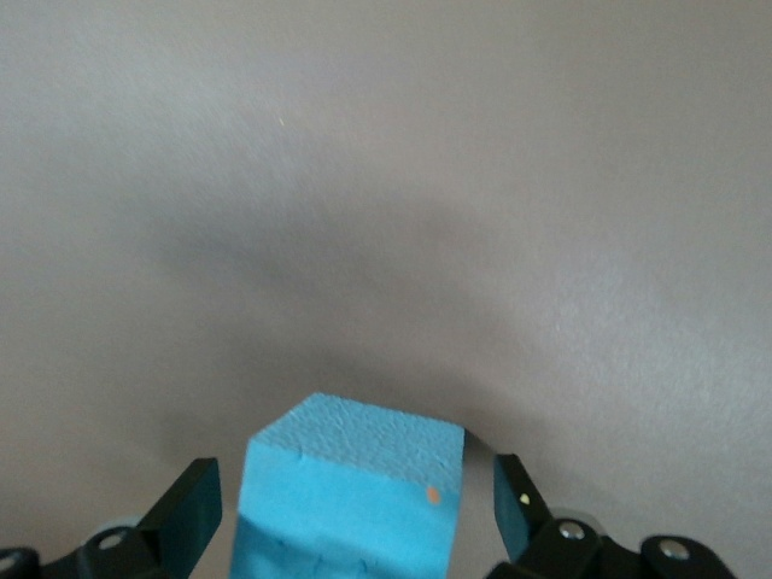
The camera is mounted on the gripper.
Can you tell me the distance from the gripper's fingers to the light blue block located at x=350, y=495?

Distance from the claw tips to the light blue block located at x=350, y=495 is estimated at 4.6 cm.

